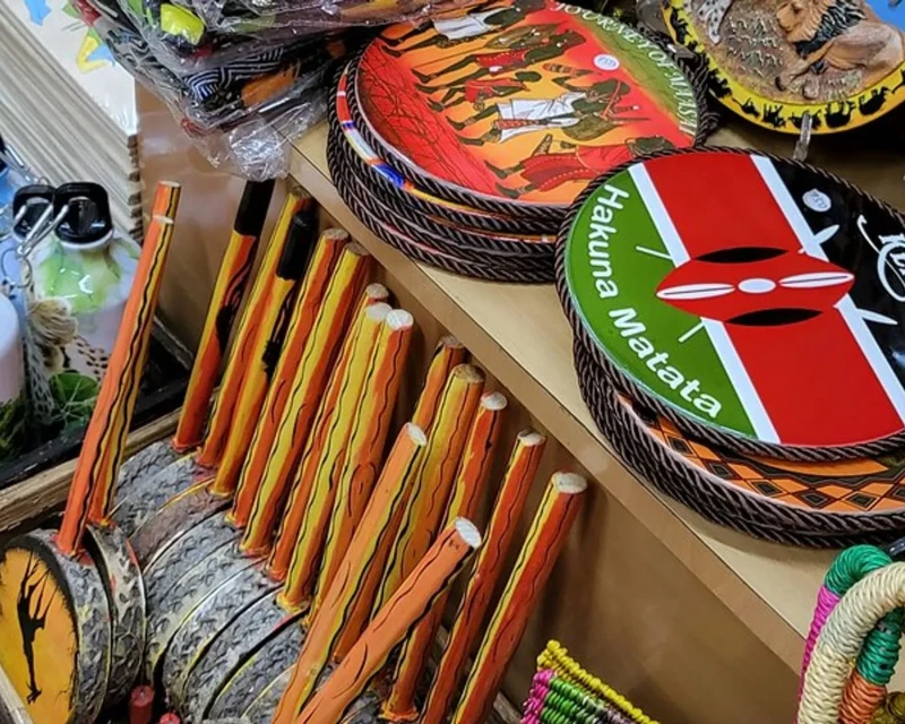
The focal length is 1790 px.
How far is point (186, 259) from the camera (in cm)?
107.8
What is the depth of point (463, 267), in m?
0.808
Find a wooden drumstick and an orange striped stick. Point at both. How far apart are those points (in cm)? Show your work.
Wooden drumstick: pixel (307, 393), depth ≈ 92.4 cm
Orange striped stick: pixel (114, 389), depth ≈ 91.9 cm
Difference in the image plane ≈ 9.8 cm
Depth difference = 92.4 - 91.9 = 0.5 cm
Straight-line distance = √(difference in the image plane² + depth difference²) = √(9.8² + 0.5²) = 9.8 cm
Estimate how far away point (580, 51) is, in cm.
88.0
